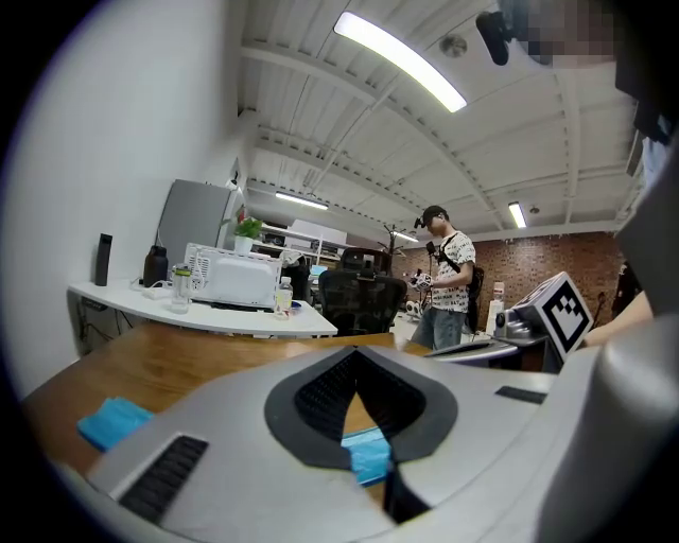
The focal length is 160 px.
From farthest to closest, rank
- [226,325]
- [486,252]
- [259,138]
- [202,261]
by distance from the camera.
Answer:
[486,252] → [259,138] → [202,261] → [226,325]

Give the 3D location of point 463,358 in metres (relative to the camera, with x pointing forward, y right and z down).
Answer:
(0.120, 0.106, 0.088)

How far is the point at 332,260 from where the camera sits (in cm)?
402.9

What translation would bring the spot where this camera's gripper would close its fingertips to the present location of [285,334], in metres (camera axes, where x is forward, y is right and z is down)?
(0.401, -0.235, 0.189)

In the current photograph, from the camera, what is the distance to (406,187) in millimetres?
2802

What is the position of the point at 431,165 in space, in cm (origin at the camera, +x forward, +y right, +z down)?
(209.0, 124.4, -154.7)

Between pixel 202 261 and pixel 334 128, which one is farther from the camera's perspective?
pixel 334 128

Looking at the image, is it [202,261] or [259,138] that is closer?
[202,261]

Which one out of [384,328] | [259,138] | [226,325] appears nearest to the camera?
[226,325]

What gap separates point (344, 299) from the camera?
88.3 centimetres

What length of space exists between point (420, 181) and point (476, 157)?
1067 millimetres

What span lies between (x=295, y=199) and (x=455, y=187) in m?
3.09

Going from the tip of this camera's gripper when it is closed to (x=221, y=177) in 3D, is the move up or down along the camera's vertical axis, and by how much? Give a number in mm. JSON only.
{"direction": "up", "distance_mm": 961}

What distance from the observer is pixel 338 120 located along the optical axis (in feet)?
5.15

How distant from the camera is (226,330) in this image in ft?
1.36

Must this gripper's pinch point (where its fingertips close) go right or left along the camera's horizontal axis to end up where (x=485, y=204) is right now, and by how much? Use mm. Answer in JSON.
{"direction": "right", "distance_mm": 2475}

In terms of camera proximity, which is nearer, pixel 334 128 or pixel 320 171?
pixel 334 128

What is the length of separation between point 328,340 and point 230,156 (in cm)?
203.7

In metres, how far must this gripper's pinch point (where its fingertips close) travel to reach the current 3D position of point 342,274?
0.75

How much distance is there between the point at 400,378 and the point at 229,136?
236.1cm

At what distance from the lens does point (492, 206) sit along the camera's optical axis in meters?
2.50

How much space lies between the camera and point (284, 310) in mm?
612

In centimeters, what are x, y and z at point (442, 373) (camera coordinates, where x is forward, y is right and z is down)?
(6.1, 4.3, 5.1)

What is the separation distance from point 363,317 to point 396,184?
2.75 metres

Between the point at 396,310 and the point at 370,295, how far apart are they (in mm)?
189

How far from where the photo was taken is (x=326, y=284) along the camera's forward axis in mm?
877

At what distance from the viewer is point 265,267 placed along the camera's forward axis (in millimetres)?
675
